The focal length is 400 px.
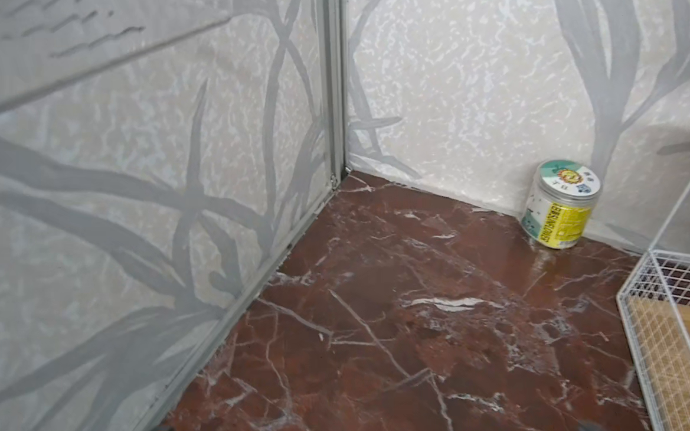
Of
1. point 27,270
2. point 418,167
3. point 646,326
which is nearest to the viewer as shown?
point 27,270

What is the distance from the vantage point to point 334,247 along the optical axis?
1.783 feet

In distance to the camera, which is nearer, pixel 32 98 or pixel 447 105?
pixel 32 98

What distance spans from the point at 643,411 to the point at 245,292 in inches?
18.98

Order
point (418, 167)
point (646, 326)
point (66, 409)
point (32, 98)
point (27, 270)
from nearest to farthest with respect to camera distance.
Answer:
1. point (32, 98)
2. point (27, 270)
3. point (66, 409)
4. point (646, 326)
5. point (418, 167)

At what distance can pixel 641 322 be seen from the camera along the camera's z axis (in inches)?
17.05

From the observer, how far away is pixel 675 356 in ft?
1.316

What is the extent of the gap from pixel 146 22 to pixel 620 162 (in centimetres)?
56.3

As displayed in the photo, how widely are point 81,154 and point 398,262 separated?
1.165 feet

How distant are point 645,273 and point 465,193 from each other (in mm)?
264

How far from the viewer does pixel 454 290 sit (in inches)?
19.24

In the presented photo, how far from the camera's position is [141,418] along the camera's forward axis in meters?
0.445

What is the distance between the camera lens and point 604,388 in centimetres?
39.2

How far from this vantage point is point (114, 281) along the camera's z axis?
374 millimetres

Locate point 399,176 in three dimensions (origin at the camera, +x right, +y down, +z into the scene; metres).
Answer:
(0.093, -0.060, 0.659)

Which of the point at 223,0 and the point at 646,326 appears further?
the point at 646,326

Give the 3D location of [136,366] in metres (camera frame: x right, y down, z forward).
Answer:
(-0.213, 0.145, 0.423)

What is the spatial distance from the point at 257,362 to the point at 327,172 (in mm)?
345

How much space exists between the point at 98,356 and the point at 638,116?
0.642 metres

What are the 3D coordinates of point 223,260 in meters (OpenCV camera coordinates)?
(-0.150, 0.053, 0.509)

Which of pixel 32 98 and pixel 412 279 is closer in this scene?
pixel 32 98

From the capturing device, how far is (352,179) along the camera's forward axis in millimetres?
651

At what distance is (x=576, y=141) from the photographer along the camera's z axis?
51.9 centimetres
